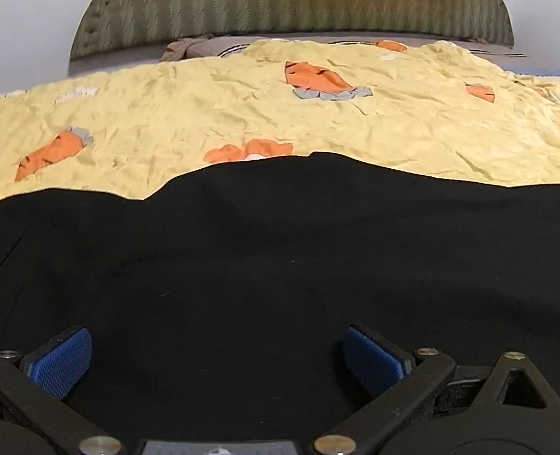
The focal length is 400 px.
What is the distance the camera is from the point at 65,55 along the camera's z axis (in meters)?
1.102

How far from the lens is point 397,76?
0.587 meters

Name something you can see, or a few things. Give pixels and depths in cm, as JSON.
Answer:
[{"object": "black pants", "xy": [276, 279], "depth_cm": 18.1}]

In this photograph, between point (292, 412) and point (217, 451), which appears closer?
point (217, 451)

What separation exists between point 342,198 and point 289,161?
4.7 cm

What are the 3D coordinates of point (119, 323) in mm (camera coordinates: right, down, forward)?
(-65, 40, 151)

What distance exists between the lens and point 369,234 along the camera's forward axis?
0.709 ft

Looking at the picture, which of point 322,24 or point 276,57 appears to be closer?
point 276,57

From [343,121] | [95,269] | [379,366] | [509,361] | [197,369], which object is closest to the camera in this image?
[509,361]

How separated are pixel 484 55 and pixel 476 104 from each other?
3.471 ft

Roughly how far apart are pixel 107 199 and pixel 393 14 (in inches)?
65.07

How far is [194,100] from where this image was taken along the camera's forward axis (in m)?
0.437

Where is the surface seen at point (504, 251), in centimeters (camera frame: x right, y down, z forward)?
(13.3, 1.3, 20.8)

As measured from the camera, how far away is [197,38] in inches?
48.21

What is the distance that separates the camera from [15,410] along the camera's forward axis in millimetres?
63

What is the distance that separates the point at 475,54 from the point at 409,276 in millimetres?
1449

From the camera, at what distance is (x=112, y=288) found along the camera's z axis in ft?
0.541

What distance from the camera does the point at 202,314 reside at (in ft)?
0.529
